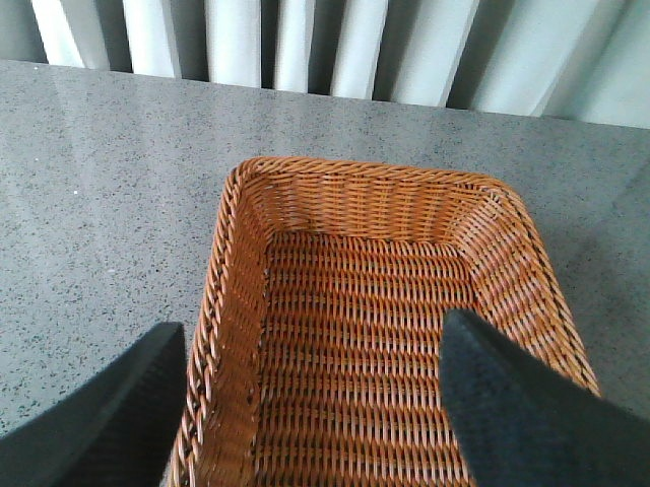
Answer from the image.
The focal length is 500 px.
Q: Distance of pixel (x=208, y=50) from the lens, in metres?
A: Close to 0.59 m.
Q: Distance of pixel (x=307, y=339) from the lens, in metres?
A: Close to 0.36 m.
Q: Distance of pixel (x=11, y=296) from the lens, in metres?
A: Close to 0.37 m.
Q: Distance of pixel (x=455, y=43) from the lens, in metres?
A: Close to 0.56 m.
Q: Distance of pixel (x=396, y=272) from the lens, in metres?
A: Close to 0.41 m.
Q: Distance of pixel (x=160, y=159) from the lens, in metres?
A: Close to 0.49 m.
